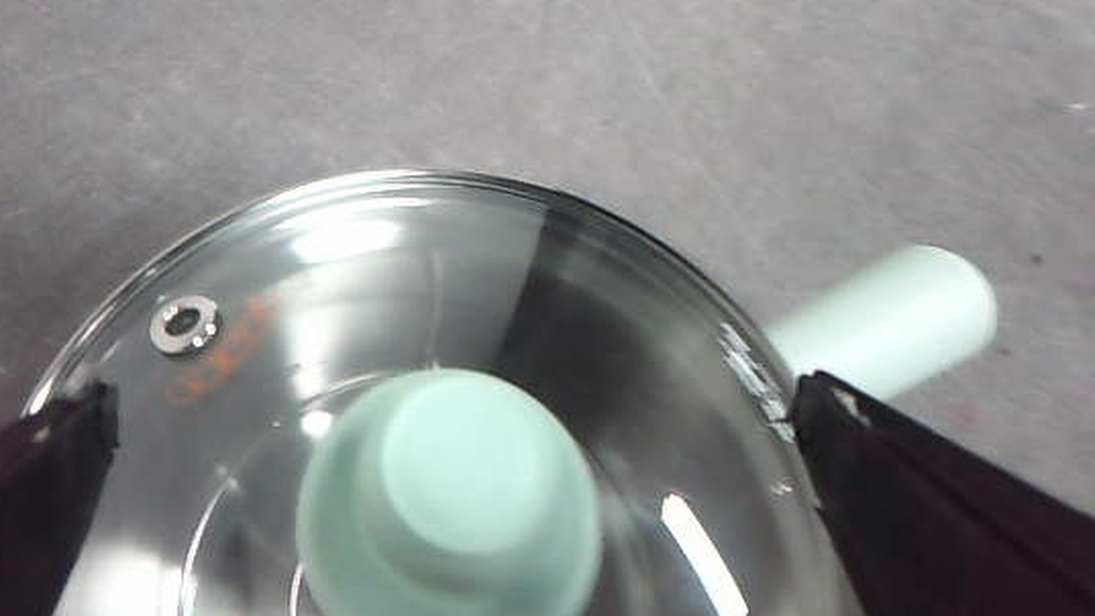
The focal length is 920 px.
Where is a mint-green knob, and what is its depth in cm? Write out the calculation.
Location: (449, 527)
Endpoints: (298, 520), (598, 520)
Size in pixels = 598 - 298 = 300 px
Physical size: about 4.5 cm
Depth = focal length * physical size / size in pixels = 920 * 4.5 / 300 = 13.8 cm
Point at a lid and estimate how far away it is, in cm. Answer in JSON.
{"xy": [249, 345], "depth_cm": 20.8}
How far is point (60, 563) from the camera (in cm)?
10.9
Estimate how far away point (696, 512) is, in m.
0.197
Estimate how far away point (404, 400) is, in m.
0.137
